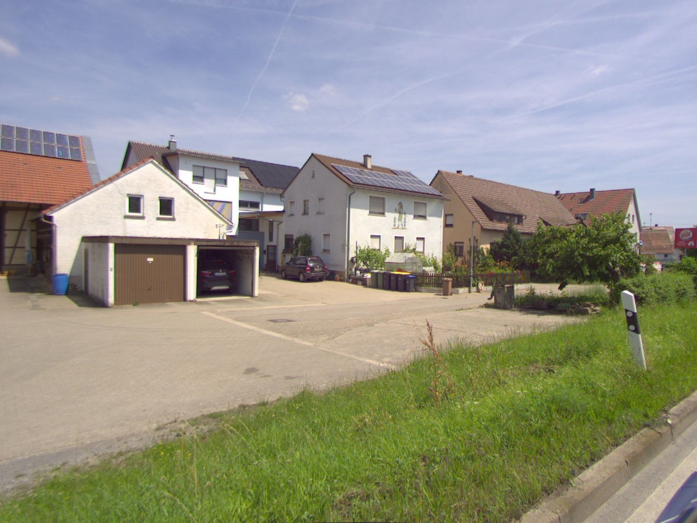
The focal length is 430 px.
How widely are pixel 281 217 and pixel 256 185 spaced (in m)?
4.33

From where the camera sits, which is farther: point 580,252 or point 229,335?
point 580,252

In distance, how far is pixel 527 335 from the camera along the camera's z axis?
9.59 m

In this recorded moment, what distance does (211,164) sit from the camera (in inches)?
1421

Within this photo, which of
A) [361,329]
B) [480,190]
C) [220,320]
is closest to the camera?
[361,329]

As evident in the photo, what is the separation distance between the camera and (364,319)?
46.8ft

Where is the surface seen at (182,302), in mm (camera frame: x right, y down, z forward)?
(-6563, 1571, 17360)

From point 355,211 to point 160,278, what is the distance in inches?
638

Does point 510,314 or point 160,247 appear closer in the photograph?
point 510,314

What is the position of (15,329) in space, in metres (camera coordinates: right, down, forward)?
(-8.55, 1.68, 11.43)

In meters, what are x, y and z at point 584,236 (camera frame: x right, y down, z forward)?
(8.87, -0.89, 15.96)

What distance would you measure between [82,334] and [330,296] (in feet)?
41.2

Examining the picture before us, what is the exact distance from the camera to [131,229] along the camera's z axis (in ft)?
71.7

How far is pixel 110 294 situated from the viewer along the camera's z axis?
52.5 feet

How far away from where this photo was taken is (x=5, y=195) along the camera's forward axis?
27.0 m

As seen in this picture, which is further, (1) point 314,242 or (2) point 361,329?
(1) point 314,242

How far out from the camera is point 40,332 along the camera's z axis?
11.0 meters

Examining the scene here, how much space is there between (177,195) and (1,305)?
9.08 metres

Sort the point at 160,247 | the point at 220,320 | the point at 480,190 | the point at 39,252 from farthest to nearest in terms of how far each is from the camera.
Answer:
the point at 480,190
the point at 39,252
the point at 160,247
the point at 220,320

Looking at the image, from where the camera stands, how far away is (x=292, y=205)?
3632 cm

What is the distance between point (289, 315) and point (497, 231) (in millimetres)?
32215

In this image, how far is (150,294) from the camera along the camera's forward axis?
1701cm

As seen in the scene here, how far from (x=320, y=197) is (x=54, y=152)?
1986 centimetres
